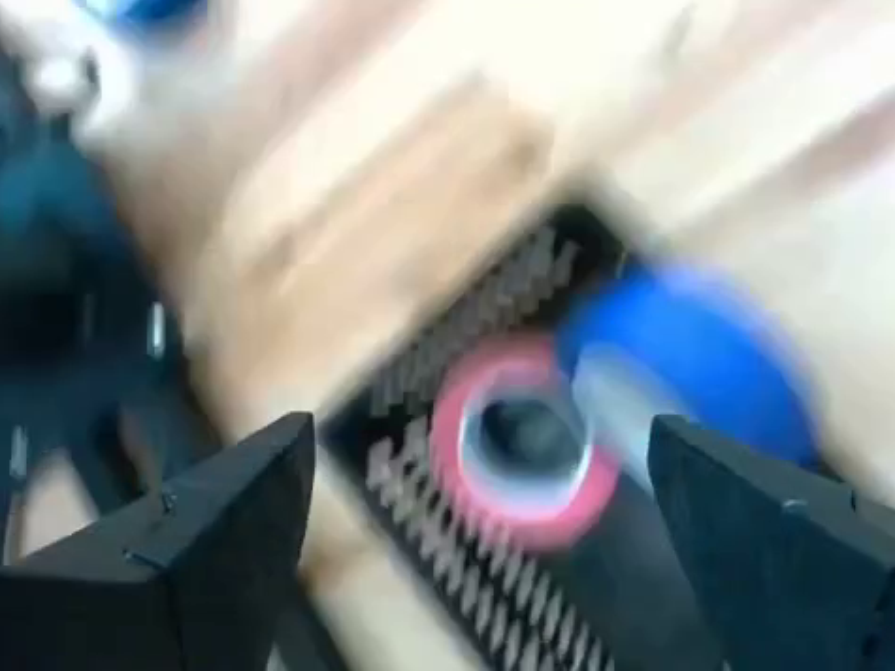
Toward which side of the frame must the black tray at 466,342 be moved to get to the blue-purple roll at 692,360? Say left or right. Answer: right
Relative to the blue-purple roll at 692,360, is the pink tape roll at 517,445 on the left or the right in the image? Answer: left
In the image, to move the pink tape roll at 517,445 to the black tray at 466,342, is the direction down or up? Answer: up
Would advancing the gripper 2 centimetres along its pointing direction carry the fingertips beyond the point level with the blue-purple roll at 692,360? Reply YES or NO. Answer: NO
